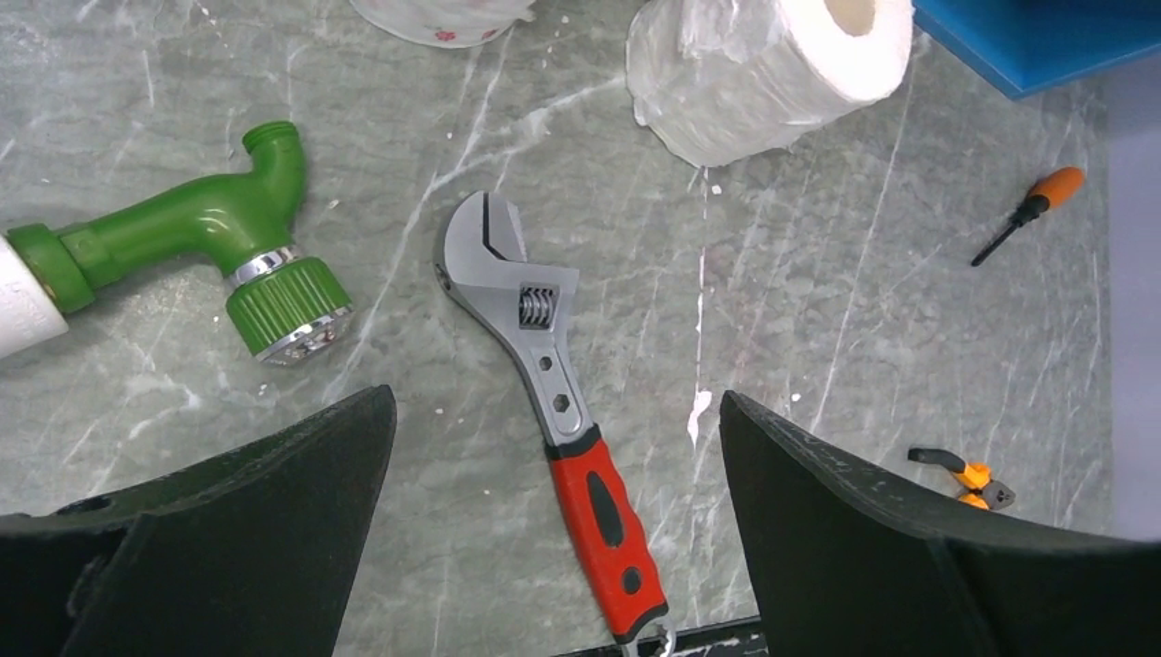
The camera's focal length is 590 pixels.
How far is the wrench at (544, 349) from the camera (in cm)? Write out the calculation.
Real size ≈ 21.9 cm
Endpoints: (469, 197), (662, 589)
Size in the image = √((662 - 469)² + (589 - 197)²) = 437 px
Depth = focal length × real size / size in the image = 590 × 21.9 / 437 = 29.6 cm
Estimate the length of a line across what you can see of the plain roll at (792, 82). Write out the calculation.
Real size ≈ 13.4 cm
Endpoints: (627, 82), (900, 82)
Size in the image = 900 - 627 = 273 px
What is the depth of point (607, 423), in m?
0.310
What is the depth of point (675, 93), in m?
0.298
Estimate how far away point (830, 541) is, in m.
0.087
